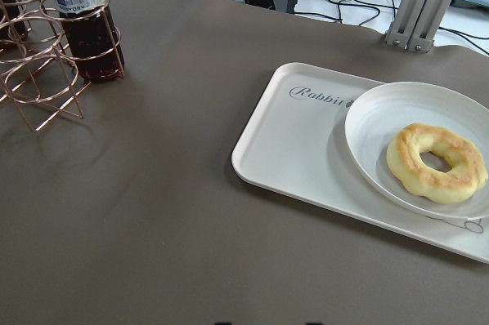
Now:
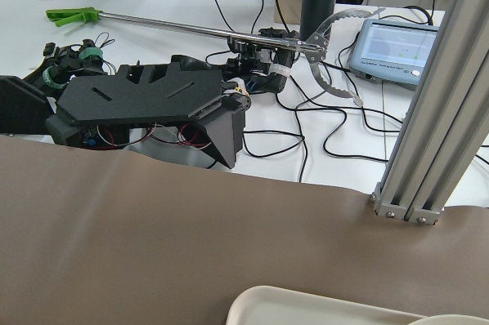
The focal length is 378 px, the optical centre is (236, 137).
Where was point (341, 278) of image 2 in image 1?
[352, 70]
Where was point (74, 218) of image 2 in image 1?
[173, 22]
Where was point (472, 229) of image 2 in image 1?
[453, 58]
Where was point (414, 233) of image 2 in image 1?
[411, 56]
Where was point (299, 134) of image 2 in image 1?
[338, 18]
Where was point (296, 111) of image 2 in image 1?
[339, 4]
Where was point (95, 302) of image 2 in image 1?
[187, 61]
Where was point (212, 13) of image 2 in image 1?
out of view
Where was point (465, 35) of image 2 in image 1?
out of view
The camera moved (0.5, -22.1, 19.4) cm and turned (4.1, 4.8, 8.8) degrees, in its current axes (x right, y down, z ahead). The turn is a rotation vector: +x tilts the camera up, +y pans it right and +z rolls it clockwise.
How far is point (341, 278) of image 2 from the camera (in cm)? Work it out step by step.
Same point in image 1: (352, 70)
Lens distortion: small
Without the rotation = (352, 70) rotated by (-4.1, -4.8, -8.8) degrees = (308, 85)
Shift in y = 85 - 278 = -193 px
Pixels from centre = 85 - 137 = -52 px
Depth = (focal length * move down - pixels from centre * move ahead) / shift = (378 * (-22.1) - (-52) * 19.4) / (-193) = (-8353.8 - (-1008.8)) / (-193) = -7345 / (-193) = 38.1 cm
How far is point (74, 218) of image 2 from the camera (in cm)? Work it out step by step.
Same point in image 1: (173, 22)
Lens distortion: small
Without the rotation = (173, 22) rotated by (-4.1, -4.8, -8.8) degrees = (127, 62)
Shift in y = 62 - 218 = -156 px
Pixels from centre = 62 - 137 = -75 px
Depth = (focal length * move down - pixels from centre * move ahead) / shift = (378 * (-22.1) - (-75) * 19.4) / (-156) = (-8353.8 - (-1455)) / (-156) = -6898.8 / (-156) = 44.2 cm
